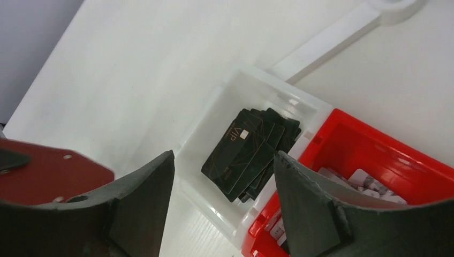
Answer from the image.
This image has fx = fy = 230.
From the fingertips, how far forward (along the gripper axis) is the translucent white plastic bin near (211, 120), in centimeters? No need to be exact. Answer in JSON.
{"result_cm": 10}
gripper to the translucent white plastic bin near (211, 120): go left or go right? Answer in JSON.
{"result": "left"}
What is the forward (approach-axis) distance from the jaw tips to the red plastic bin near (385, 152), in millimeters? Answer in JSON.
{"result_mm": 33}
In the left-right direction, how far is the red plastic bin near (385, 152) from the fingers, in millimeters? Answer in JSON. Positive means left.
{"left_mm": -145}
